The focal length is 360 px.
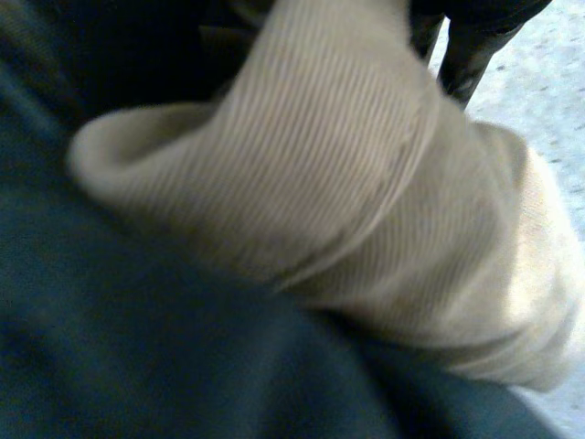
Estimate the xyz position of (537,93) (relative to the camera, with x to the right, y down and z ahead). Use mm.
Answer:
(334, -165, 481)

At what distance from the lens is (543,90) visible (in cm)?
47.9

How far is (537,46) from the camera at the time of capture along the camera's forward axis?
491 mm

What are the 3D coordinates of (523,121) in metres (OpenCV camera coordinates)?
(0.314, -0.128, 0.478)

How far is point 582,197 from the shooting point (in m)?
0.447

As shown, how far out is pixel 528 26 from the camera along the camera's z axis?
49.7 cm

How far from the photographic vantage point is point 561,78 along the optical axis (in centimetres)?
47.7

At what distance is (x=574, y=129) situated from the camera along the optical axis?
1.517ft

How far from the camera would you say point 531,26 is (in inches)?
19.56

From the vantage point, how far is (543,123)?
0.472m

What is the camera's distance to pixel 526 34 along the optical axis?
19.56 inches
